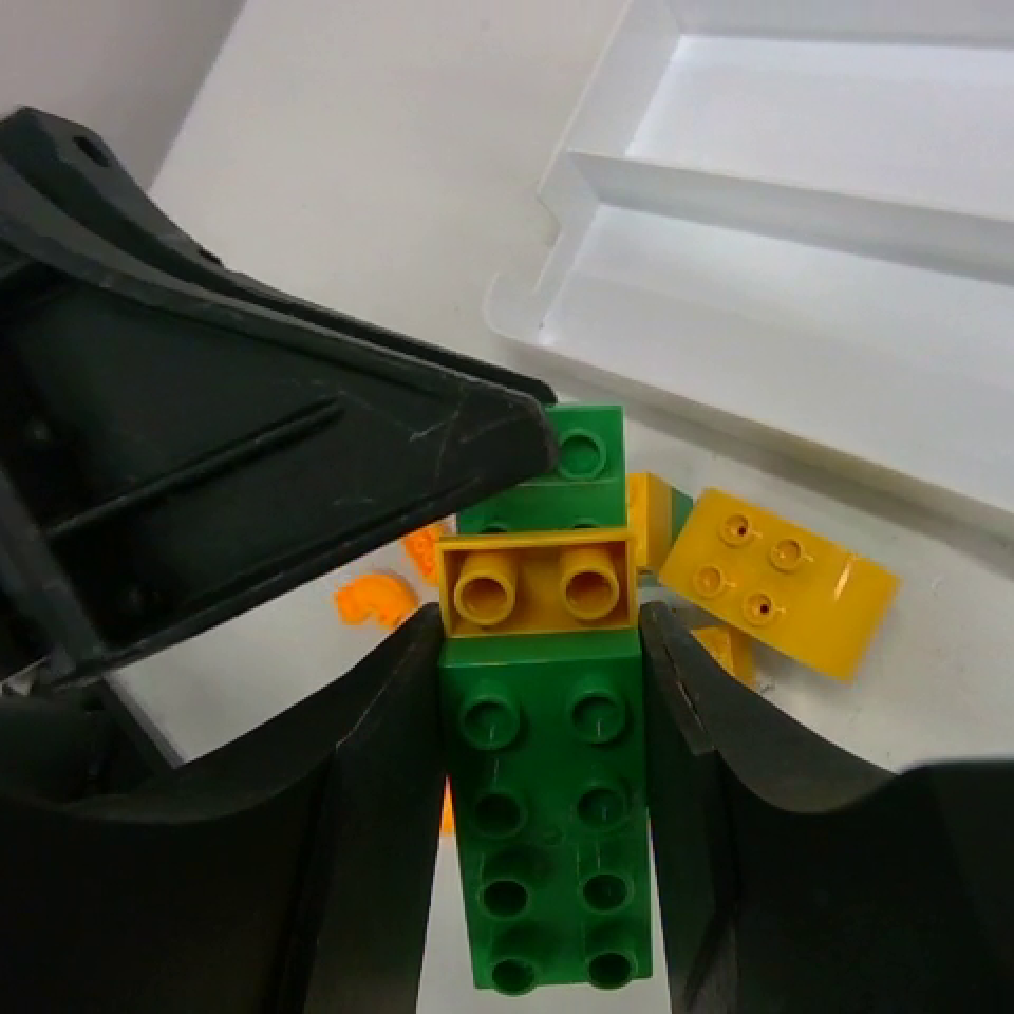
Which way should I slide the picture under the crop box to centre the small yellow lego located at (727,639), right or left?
Left
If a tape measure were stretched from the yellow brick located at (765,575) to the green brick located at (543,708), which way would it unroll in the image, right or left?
Left
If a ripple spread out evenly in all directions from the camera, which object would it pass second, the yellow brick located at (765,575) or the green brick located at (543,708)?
The yellow brick
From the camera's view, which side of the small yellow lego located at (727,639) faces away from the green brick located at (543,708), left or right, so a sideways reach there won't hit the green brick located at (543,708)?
Right
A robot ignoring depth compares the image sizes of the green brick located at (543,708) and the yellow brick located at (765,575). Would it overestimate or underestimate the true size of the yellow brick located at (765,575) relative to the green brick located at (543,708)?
Underestimate
